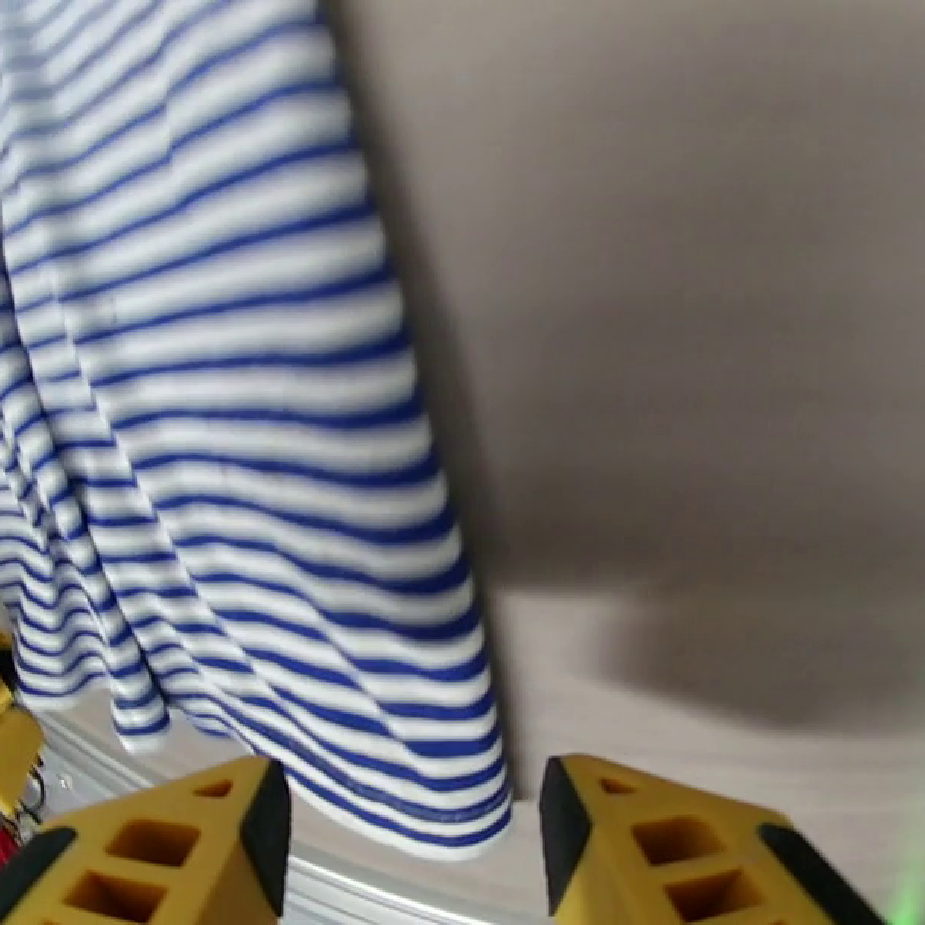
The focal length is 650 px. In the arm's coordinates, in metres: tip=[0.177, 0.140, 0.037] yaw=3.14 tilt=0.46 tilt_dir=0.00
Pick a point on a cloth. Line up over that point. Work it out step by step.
Cloth: pixel (148, 294)
Going straight down, the gripper lands at: (491, 704)
Offset right in the picture ≈ -0.069 m
Offset up in the picture ≈ 0.065 m
Picture right, in the arm's axes = (cos(yaw), sin(yaw)) = (cos(3.14), sin(3.14)) = (-1.000, 0.002)
Picture up, in the arm's axes = (-sin(yaw), cos(yaw)) = (-0.002, -1.000)
Move = offset right * picture right + offset up * picture up = -0.069 * (-1.000, 0.002) + 0.065 * (-0.002, -1.000) = (0.069, -0.065) m
Goal = tip + move = (0.177, 0.140) + (0.069, -0.065) = (0.246, 0.075) m
Distance to move = sqrt(0.069^2 + (-0.065)^2) = 0.095 m
Lined up already (within 0.02 m)? 0.095 >= 0.02, so no
